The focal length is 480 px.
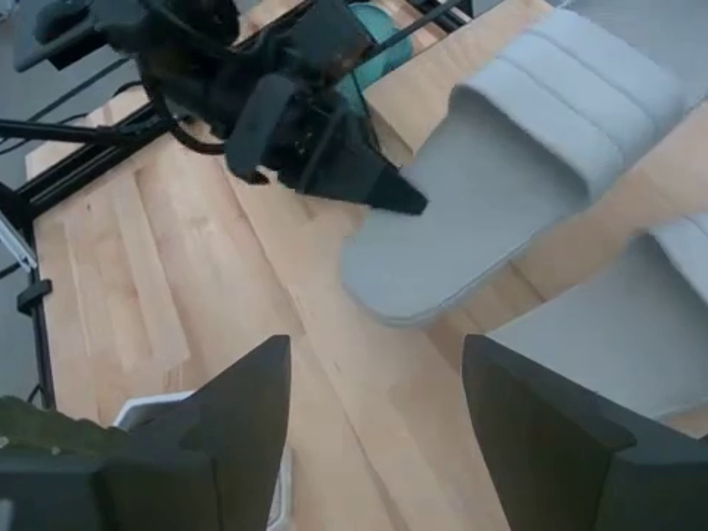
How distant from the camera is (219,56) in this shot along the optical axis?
0.294 metres

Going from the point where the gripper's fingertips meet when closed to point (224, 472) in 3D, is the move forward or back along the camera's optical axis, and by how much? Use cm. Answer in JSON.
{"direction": "back", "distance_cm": 5.0}

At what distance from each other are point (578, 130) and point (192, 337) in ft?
1.593

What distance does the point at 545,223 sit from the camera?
0.275 m

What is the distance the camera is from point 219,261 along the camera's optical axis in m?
0.626

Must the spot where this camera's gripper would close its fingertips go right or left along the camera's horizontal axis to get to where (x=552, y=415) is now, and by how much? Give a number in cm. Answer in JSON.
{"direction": "right", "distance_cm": 2.2}

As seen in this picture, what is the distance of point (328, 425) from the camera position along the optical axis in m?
0.481

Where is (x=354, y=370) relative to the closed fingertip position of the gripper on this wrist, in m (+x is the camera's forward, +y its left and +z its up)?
(0.391, 0.007, -0.091)

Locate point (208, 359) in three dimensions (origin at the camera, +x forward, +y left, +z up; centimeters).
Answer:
(56.1, 17.3, -11.1)

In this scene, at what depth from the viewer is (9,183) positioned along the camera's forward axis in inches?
33.84

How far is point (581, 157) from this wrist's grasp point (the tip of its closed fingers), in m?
0.193

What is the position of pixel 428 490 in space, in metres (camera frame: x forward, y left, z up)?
(0.427, -0.066, -0.201)

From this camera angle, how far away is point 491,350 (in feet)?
0.313

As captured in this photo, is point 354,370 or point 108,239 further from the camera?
point 108,239

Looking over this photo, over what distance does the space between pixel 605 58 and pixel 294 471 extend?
0.427m

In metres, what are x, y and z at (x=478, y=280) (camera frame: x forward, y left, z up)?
(0.275, -0.071, -0.009)

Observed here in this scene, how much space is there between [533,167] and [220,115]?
0.196 m

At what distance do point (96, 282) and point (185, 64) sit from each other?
0.497 meters

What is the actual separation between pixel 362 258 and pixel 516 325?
0.338 ft

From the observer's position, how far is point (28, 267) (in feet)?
2.407

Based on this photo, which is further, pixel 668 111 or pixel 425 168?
pixel 425 168

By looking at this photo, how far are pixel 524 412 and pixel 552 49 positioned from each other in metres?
0.245

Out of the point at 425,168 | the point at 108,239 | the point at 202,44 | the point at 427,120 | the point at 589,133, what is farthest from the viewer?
the point at 108,239

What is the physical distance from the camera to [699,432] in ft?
0.964

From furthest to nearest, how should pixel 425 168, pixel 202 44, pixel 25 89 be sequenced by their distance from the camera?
pixel 25 89
pixel 425 168
pixel 202 44

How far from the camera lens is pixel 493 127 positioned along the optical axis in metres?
0.291

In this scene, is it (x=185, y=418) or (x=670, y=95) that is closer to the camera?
(x=185, y=418)
